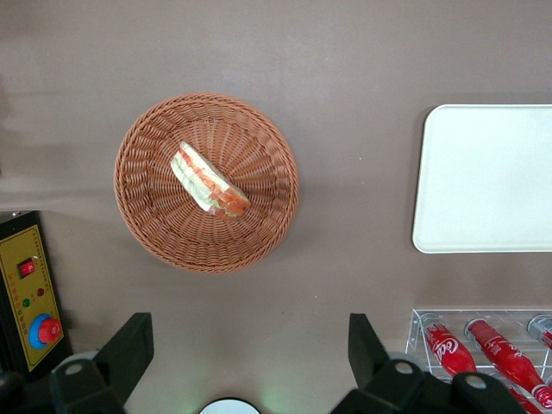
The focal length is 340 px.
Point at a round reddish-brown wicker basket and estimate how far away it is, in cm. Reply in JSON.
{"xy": [146, 229], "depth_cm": 56.2}
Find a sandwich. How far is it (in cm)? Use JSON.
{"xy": [209, 180], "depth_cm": 48.0}
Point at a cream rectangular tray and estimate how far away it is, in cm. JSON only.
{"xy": [482, 177], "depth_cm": 59.1}
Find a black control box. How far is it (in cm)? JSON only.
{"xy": [31, 294], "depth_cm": 56.1}
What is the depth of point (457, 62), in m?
0.54
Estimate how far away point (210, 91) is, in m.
0.54
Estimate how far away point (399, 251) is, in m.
0.63
